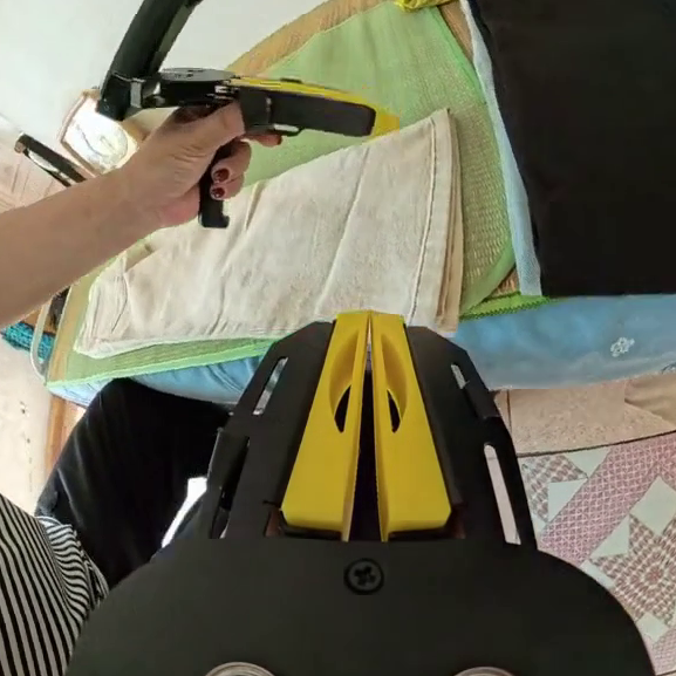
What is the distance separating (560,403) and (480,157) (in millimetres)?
566

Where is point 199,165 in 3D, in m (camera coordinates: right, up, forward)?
(-0.095, 0.114, 0.193)

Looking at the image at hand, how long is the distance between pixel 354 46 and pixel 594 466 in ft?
3.01

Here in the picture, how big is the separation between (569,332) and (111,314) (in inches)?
27.89

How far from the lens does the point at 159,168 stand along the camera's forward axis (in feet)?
0.61

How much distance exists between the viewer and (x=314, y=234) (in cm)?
30.7

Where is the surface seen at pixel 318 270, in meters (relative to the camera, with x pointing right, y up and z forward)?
(-0.018, 0.061, 0.288)

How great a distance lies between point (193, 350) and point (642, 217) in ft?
1.39

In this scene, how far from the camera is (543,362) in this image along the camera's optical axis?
235 mm

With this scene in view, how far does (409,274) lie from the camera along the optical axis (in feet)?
0.75

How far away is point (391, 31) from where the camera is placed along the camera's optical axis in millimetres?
390

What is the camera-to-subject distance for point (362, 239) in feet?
0.88

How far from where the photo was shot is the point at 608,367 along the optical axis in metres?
0.23

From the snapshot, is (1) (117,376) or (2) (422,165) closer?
(2) (422,165)

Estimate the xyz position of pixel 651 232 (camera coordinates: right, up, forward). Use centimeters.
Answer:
(16.4, 5.4, 11.6)

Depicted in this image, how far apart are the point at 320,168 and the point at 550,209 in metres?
0.27

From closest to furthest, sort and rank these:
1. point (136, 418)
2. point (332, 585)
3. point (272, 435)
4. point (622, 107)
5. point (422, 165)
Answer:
point (332, 585), point (272, 435), point (622, 107), point (422, 165), point (136, 418)

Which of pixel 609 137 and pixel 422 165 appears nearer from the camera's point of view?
pixel 609 137

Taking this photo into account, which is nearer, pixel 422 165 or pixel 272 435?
pixel 272 435

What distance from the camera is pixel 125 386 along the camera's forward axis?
47.8 cm

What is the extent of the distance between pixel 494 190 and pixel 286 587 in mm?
269

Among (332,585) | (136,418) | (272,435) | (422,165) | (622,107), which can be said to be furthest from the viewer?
(136,418)

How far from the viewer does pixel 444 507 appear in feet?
0.20
